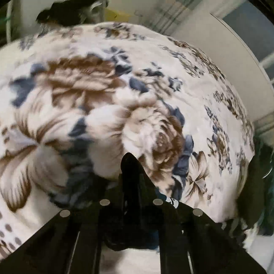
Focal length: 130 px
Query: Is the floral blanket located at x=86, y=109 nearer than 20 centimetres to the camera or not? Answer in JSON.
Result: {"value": true}
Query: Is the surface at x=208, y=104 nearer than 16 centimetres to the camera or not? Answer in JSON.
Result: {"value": false}
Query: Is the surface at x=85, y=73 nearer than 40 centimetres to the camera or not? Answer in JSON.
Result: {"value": true}
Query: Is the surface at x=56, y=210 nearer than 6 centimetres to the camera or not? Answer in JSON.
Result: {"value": false}
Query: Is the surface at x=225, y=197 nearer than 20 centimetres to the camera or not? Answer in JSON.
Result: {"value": false}
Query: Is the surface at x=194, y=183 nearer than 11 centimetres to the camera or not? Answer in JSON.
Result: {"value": false}
